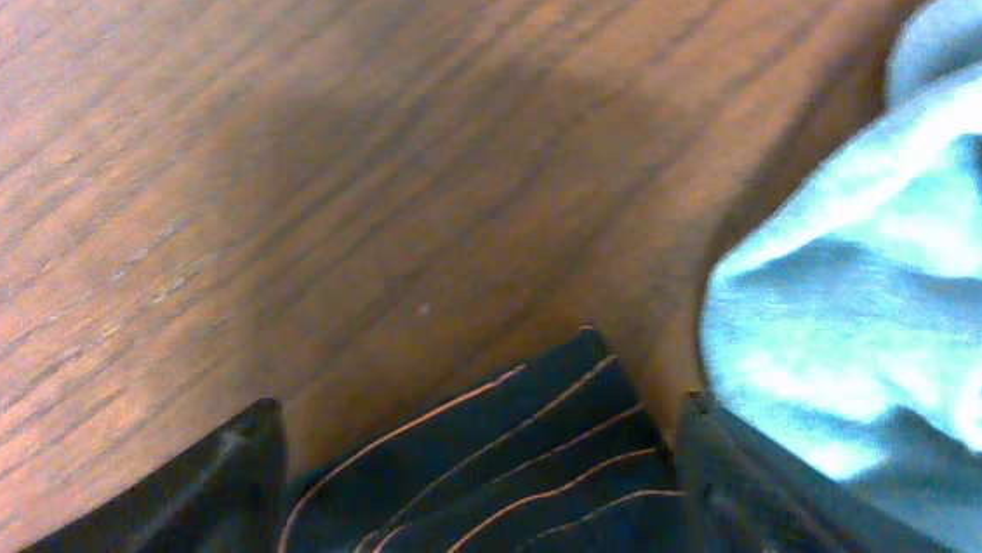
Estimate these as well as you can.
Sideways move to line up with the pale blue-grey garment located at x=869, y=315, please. I need to move sideways to line up with the pale blue-grey garment, and the move is 6.4 cm to the right.
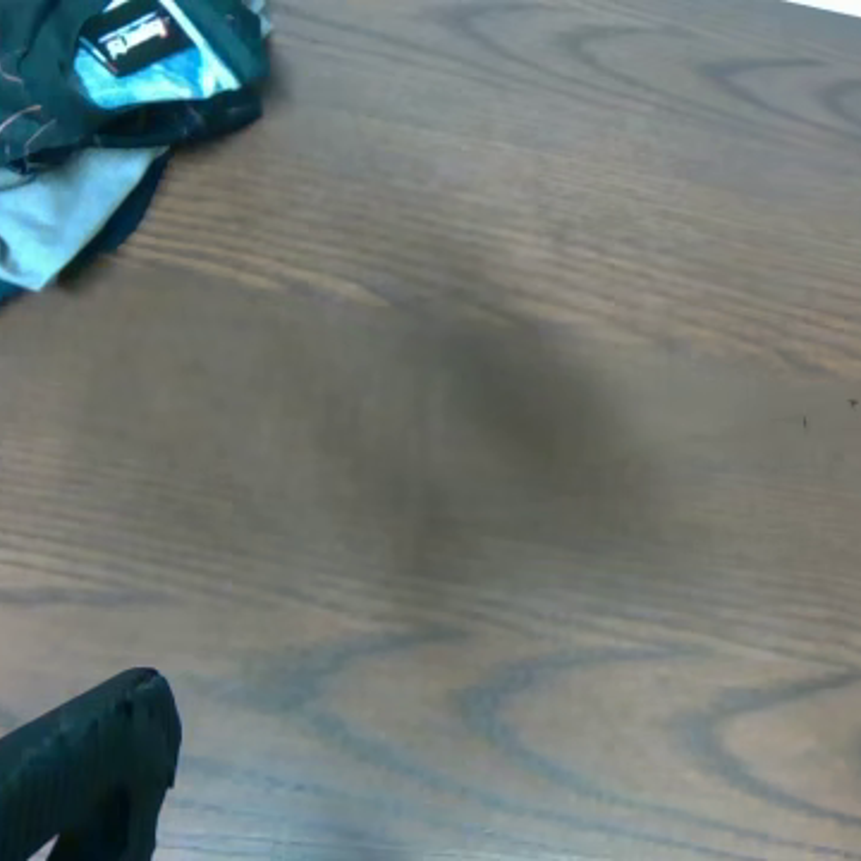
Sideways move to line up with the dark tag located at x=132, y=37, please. I need to move sideways to line up with the dark tag located at x=132, y=37, and the move is 21.0 cm to the left.
